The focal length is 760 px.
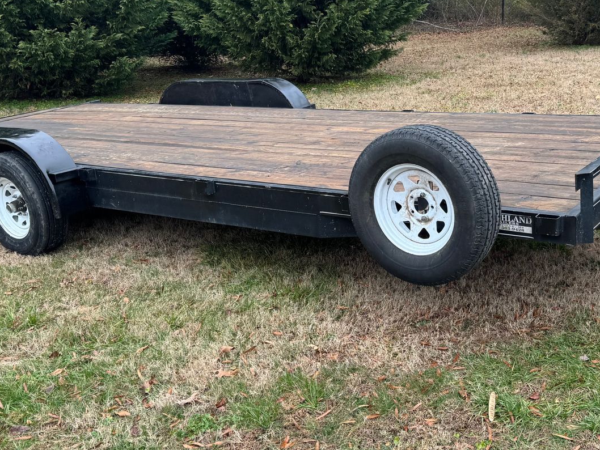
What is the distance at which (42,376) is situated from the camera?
11.5 ft

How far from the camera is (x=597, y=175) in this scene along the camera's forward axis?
133 inches

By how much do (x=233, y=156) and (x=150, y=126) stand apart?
1.60m

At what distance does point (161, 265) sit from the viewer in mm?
4697

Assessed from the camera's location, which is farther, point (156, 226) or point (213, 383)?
point (156, 226)

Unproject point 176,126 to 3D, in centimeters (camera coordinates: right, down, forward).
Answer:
(-91, -75, 585)

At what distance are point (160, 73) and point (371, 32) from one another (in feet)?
15.9

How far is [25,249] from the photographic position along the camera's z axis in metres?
4.88

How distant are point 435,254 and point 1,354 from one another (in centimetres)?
207

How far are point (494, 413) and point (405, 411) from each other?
34cm

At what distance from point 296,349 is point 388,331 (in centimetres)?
43

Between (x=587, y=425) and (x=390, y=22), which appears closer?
(x=587, y=425)

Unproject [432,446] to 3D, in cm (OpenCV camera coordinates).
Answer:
(47, 78, 266)

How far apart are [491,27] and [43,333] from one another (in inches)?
771

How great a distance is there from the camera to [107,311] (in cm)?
408

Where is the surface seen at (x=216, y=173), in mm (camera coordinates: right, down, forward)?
(-431, -272, 4070)

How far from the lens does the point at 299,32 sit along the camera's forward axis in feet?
38.9

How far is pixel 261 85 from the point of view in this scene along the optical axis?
667cm

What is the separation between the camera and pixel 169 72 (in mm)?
14940

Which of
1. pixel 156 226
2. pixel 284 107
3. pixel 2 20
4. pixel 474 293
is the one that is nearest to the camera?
pixel 474 293

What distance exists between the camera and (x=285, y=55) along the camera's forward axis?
39.4 ft

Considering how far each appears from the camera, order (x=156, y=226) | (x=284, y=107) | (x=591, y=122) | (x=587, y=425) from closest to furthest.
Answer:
(x=587, y=425), (x=591, y=122), (x=156, y=226), (x=284, y=107)

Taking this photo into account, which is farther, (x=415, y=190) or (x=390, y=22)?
(x=390, y=22)
